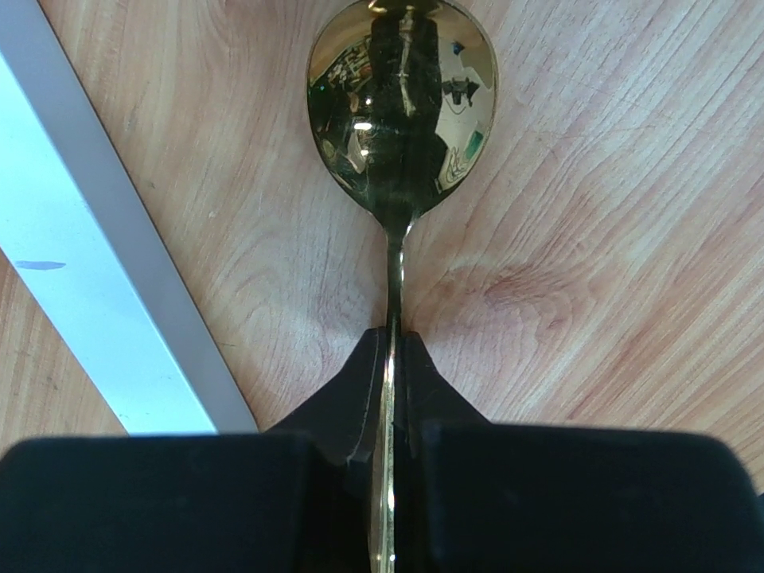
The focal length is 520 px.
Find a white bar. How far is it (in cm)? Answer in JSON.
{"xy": [90, 227], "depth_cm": 12.1}
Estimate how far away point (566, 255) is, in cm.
13.4
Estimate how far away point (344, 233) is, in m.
0.137
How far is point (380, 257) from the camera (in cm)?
13.9
